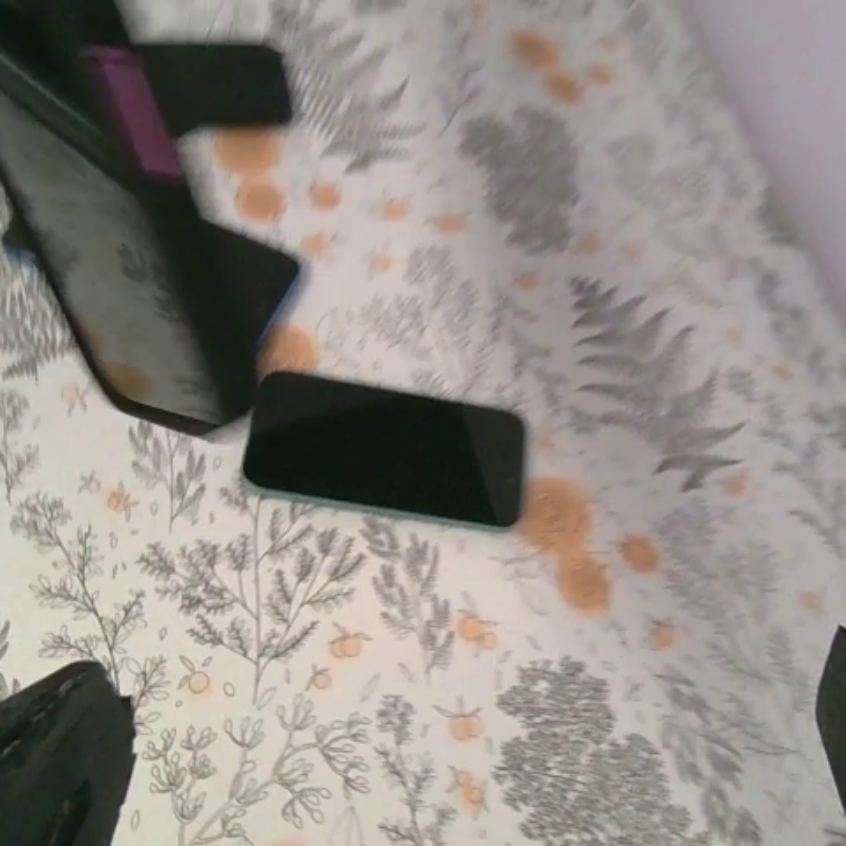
Q1. Check whether the purple strip located at <117, 71> sits less than 6 cm away from the jaw tips.
A1. nope

Q2. Check whether the phone located at <371, 448> sits less than 52 cm away from the jaw tips.
A2. yep

